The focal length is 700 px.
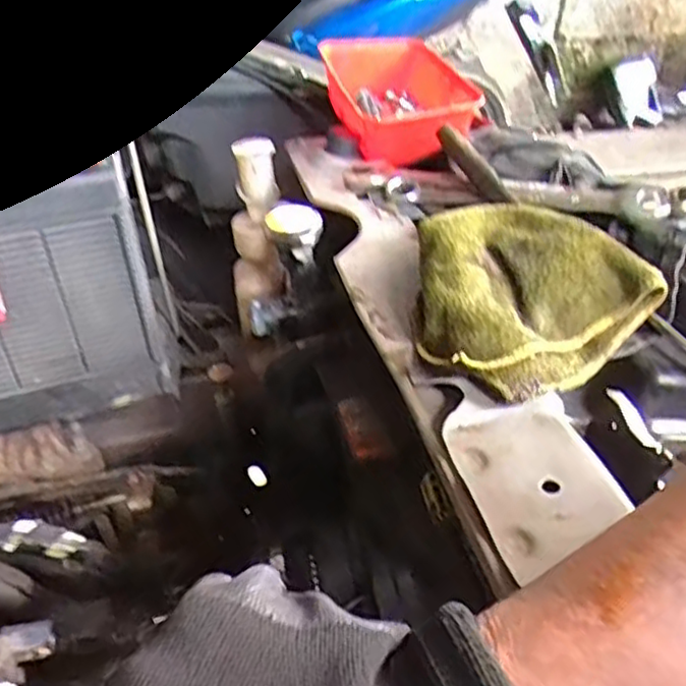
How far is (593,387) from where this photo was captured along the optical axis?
418 millimetres

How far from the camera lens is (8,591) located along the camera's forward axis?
0.441 m

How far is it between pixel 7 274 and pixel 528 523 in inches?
15.33

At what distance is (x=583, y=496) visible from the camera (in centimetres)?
29.9

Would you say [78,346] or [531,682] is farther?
[78,346]

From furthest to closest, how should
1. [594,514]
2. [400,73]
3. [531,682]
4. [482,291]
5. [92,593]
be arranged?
[400,73] > [92,593] > [482,291] > [594,514] > [531,682]

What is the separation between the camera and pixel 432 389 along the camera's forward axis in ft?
1.190

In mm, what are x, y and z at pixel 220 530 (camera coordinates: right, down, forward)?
(-123, 188, 702)

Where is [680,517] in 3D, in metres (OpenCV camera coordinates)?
(0.084, 0.043, 0.174)

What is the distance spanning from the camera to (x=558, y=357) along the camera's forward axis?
1.187 ft

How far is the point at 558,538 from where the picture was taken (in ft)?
0.921

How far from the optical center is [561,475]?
0.308 m

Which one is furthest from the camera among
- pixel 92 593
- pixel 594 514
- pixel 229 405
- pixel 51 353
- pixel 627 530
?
pixel 229 405

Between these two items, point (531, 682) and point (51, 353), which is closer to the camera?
point (531, 682)

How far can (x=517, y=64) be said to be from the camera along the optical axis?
266.3cm

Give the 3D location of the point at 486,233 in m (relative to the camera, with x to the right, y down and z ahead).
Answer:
(0.089, -0.068, 0.435)

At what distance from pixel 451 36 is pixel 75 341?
7.989ft

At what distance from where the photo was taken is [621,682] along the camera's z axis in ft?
0.494

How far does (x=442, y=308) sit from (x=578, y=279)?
0.076 m

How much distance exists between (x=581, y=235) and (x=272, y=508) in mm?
367

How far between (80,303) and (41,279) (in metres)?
0.033

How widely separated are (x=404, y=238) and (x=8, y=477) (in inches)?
18.38

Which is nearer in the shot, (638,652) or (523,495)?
(638,652)
